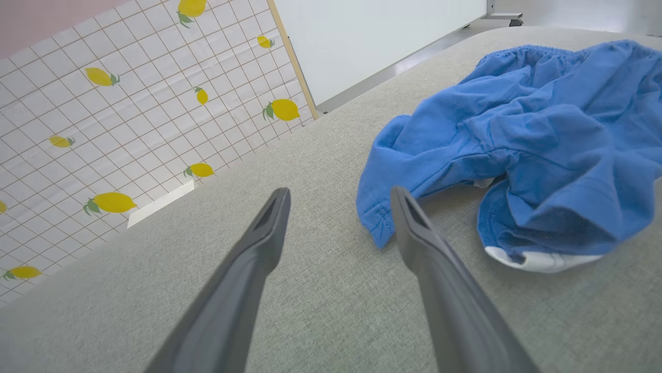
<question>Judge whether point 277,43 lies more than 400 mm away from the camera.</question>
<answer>Yes.</answer>
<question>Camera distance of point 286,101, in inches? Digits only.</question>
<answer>32.8</answer>
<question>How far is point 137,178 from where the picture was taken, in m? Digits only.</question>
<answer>0.729</answer>
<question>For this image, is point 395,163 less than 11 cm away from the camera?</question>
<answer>No.</answer>
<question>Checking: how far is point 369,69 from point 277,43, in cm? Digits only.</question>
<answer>50.4</answer>
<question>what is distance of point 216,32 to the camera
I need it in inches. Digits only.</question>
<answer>26.0</answer>
